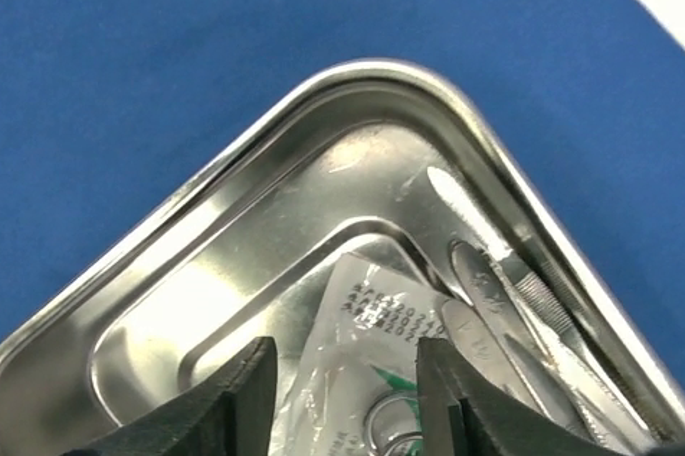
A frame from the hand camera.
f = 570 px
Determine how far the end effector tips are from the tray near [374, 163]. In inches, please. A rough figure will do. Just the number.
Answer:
2
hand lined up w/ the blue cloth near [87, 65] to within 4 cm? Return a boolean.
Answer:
False
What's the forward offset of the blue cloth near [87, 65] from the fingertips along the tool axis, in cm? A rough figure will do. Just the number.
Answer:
8
